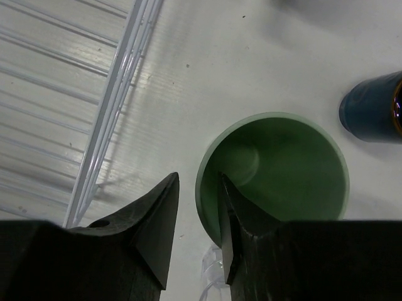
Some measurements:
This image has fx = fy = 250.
### Between pixel [253, 287] and pixel [337, 152], how much farther out is the latter?
(A) 0.079 m (B) 0.040 m
A

### The mint green tumbler seen at [283, 170] nearer to the lens than pixel [100, 172]?
(A) No (B) Yes
B

### Depth reading at pixel [277, 27]?
(A) 1.993 m (B) 1.002 m (C) 0.503 m (D) 0.253 m
D

### camera to pixel [362, 61] distance pls
(A) 0.120 m (B) 0.576 m (C) 0.263 m
C

### How far does the camera sit from pixel [244, 190]?
(A) 0.241 m (B) 0.111 m
A

